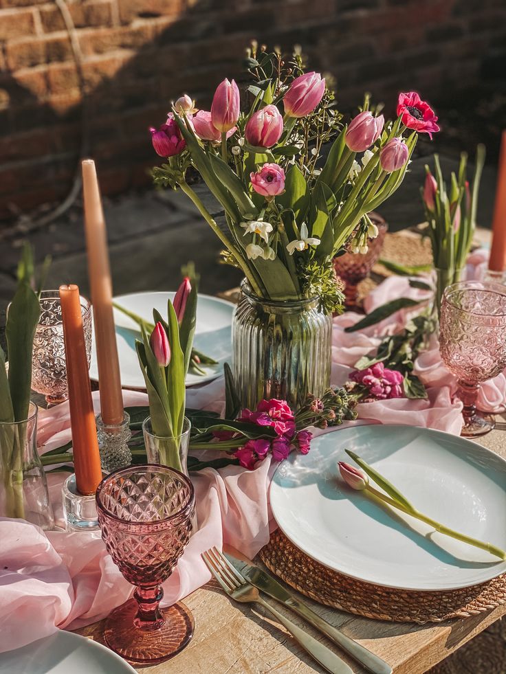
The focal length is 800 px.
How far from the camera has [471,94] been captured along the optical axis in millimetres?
4957

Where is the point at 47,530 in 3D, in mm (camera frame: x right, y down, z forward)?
(-231, 217, 897)

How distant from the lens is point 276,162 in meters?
0.95

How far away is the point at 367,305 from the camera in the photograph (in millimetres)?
1447

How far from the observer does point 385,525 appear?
0.93 m

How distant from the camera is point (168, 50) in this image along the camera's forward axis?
3.58 metres

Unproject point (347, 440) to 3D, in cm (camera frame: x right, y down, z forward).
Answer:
(13, 14, 107)

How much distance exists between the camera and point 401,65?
14.7 feet

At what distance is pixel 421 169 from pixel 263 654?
93 cm

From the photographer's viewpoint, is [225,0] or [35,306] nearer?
[35,306]

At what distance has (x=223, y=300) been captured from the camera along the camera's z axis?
57.2 inches

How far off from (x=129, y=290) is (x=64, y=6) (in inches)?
46.9

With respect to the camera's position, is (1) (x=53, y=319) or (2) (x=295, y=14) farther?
(2) (x=295, y=14)

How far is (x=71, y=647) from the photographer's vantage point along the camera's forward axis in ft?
2.53

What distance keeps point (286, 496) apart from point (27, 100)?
273 centimetres

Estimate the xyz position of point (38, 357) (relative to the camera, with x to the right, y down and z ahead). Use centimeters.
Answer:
(-28, 3, 106)

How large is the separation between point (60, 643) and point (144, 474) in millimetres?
180

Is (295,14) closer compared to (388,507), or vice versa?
(388,507)

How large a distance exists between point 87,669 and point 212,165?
1.74ft

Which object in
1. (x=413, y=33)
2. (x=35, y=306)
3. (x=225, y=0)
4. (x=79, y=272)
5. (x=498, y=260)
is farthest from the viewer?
(x=413, y=33)

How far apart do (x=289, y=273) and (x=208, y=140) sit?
7.3 inches

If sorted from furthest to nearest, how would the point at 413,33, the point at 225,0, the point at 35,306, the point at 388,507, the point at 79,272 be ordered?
1. the point at 413,33
2. the point at 225,0
3. the point at 79,272
4. the point at 388,507
5. the point at 35,306

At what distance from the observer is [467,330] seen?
3.57 ft
